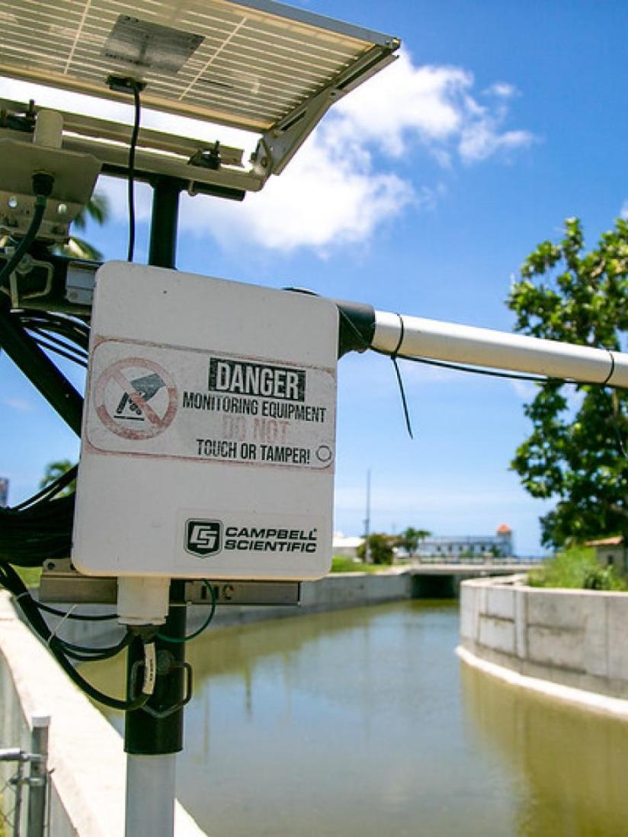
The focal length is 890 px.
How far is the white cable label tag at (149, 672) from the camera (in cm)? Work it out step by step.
Endpoints: (150, 642), (148, 695)
Actual span: about 12.6 cm
Span in the image = sqrt((150 - 148)^2 + (695 - 642)^2) = 53 px
Distance from the camera = focal length * actual span / span in the image = 890 * 12.6 / 53 = 211.6 cm
